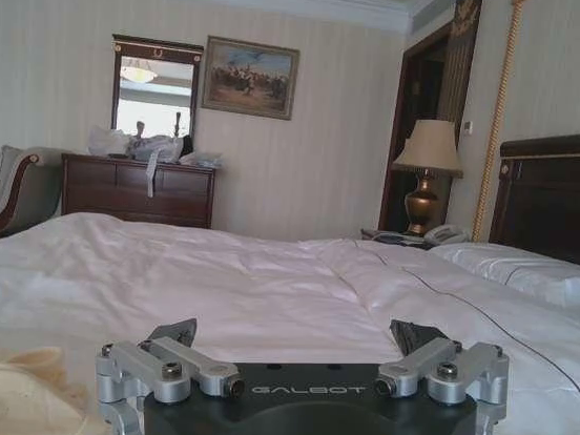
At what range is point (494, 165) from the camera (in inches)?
92.28

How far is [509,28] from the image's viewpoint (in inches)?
92.59

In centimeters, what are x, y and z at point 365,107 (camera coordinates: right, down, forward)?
(69.0, -101.2, 386.0)

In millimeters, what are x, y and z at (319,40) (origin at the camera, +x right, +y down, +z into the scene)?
(264, -1581, 3733)

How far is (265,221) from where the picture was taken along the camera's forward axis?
3.86 meters

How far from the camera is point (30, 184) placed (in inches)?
115.74

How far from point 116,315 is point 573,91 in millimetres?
2063

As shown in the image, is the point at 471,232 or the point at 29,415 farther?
the point at 471,232

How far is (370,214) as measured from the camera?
13.084ft

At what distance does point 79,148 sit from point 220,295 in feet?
10.61

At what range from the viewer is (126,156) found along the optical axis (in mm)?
3295

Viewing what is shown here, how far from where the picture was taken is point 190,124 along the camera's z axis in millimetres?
3621

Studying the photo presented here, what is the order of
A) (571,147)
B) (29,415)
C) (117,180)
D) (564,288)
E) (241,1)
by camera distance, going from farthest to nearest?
(241,1) → (117,180) → (571,147) → (564,288) → (29,415)

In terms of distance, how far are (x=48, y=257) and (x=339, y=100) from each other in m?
3.21

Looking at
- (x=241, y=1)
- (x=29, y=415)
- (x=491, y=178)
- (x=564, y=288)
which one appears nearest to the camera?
(x=29, y=415)

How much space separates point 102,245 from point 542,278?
144.1 centimetres

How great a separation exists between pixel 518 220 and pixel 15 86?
3.89 m

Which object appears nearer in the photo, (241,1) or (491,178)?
(491,178)

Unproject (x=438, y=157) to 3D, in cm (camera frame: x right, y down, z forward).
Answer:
(87.8, -35.7, 247.9)

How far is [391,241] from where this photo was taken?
239.7 cm

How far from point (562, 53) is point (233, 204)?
2643mm

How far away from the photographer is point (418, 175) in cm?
268.4
